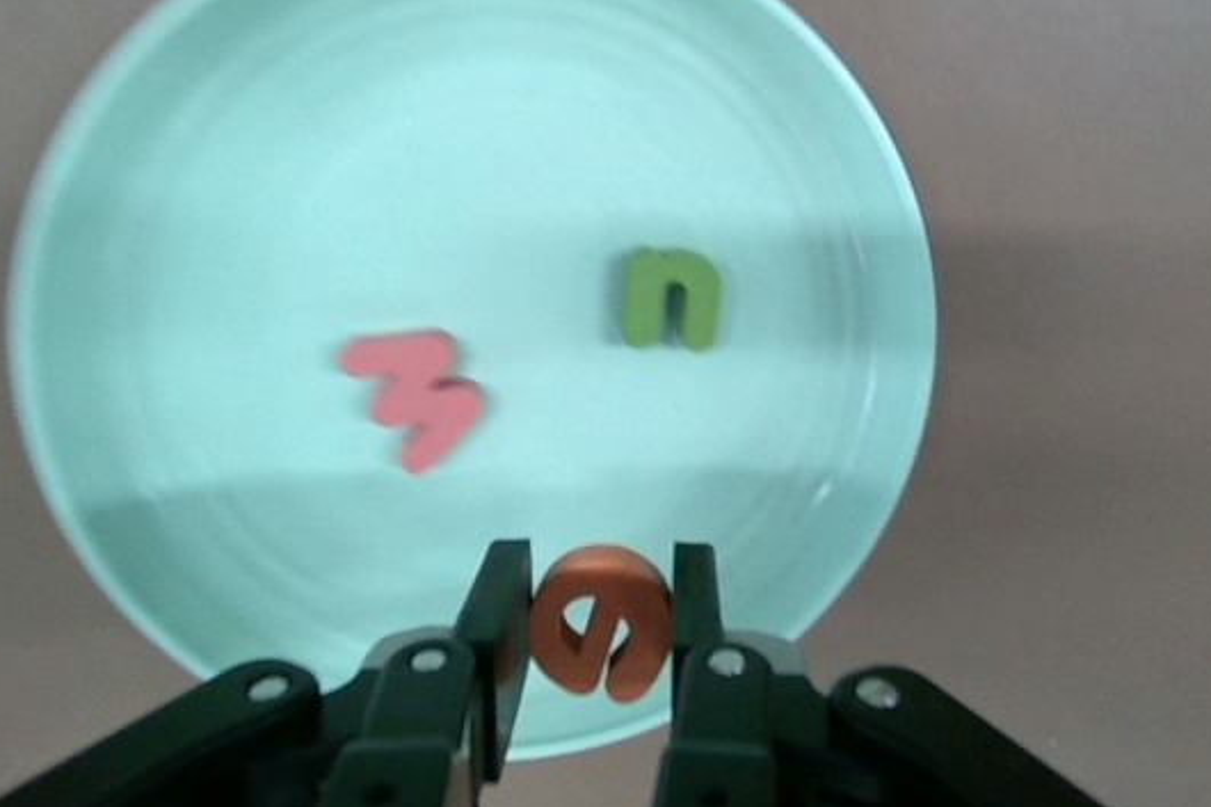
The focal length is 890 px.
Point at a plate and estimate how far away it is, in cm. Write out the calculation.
Pixel: (426, 110)
Edge pixels: (9, 327), (925, 231)
Size in pixels = sqrt((925 - 9)**2 + (327 - 231)**2) = 921 px
Real size ~ 19.3 cm
Distance = focal length * real size / size in pixels = 890 * 19.3 / 921 = 18.7 cm
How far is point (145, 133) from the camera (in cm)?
18.0
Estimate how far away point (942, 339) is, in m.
0.234
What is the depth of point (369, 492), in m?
0.217
